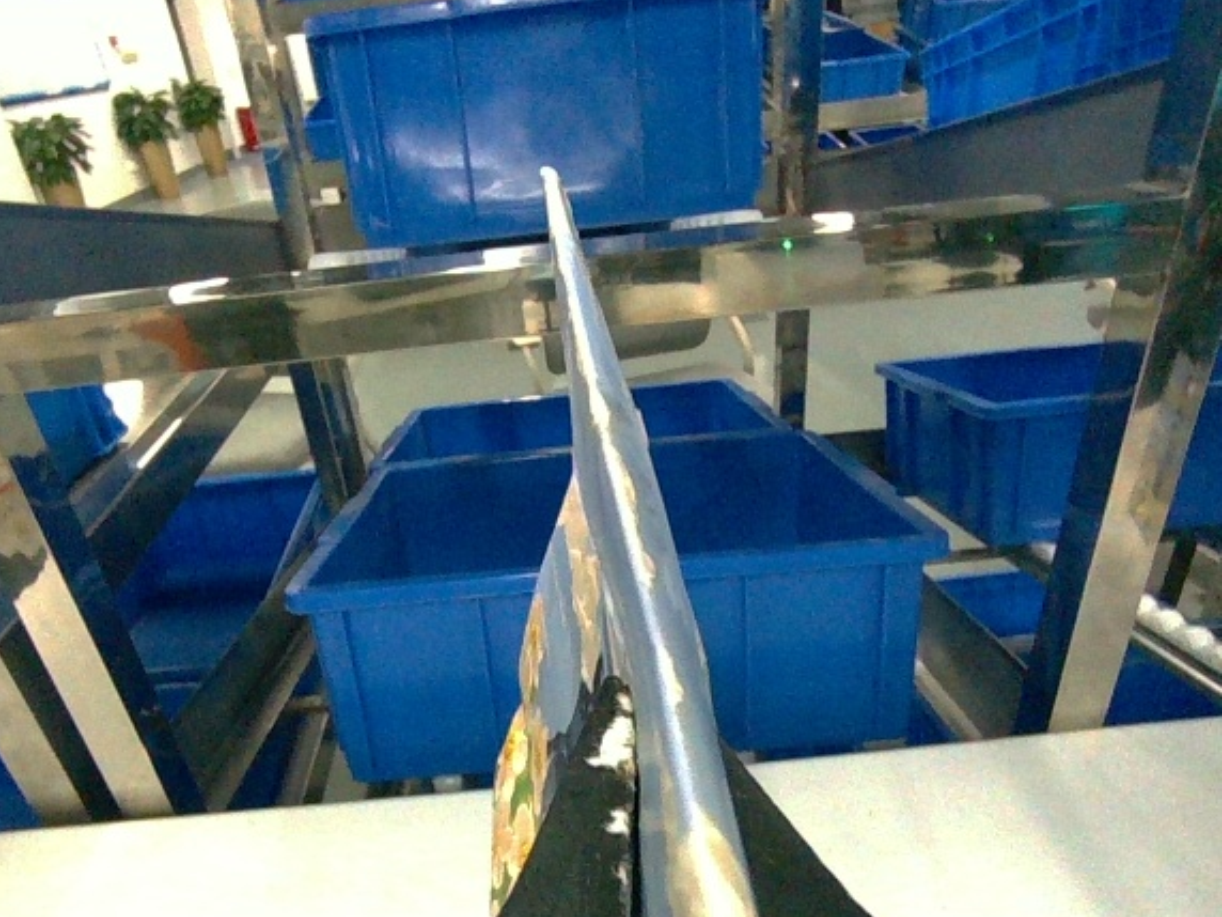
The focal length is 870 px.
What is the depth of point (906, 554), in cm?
60.0
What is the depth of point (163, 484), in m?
0.781
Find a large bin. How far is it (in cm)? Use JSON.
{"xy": [616, 84], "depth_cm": 65.5}
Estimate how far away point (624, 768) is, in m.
0.078
